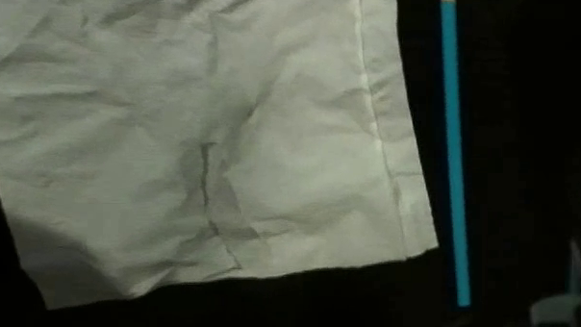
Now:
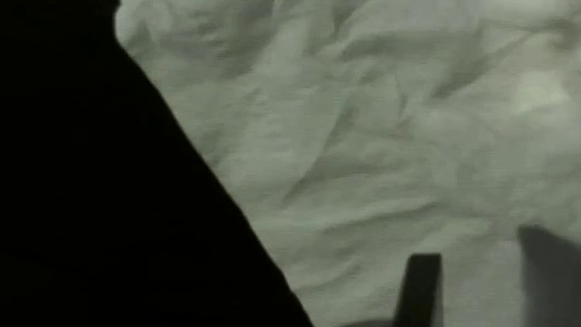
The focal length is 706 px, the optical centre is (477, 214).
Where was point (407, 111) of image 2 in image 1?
[86, 27]
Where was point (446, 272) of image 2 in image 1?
[97, 144]
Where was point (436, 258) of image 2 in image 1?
on the gripper
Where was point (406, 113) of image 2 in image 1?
[85, 28]
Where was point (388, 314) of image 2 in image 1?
[50, 170]
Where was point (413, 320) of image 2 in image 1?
on the gripper
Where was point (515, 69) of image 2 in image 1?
[154, 14]
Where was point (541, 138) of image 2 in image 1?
[166, 59]
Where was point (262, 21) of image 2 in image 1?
out of view
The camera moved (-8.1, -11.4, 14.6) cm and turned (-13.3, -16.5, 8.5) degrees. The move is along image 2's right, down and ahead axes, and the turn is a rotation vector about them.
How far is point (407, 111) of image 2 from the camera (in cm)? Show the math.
In image 1: (86, 27)
Lens distortion: small
Corrected for the turn = (86, 27) rotated by (13.3, 16.5, -8.5) degrees = (268, -84)
Shift in y = -84 - 111 = -195 px
Pixels from centre = -84 - 214 = -298 px
Depth = (focal length * move down - pixels from centre * move ahead) / shift = (706 * (-11.4) - (-298) * 14.6) / (-195) = (-8048.4 - (-4350.8)) / (-195) = -3697.6 / (-195) = 19.0 cm
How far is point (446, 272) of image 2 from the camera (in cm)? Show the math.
In image 1: (97, 144)
Lens distortion: small
Corrected for the turn = (97, 144) rotated by (13.3, 16.5, -8.5) degrees = (303, 28)
Shift in y = 28 - 272 = -244 px
Pixels from centre = 28 - 214 = -186 px
Depth = (focal length * move down - pixels from centre * move ahead) / shift = (706 * (-11.4) - (-186) * 14.6) / (-244) = (-8048.4 - (-2715.6)) / (-244) = -5332.8 / (-244) = 21.9 cm
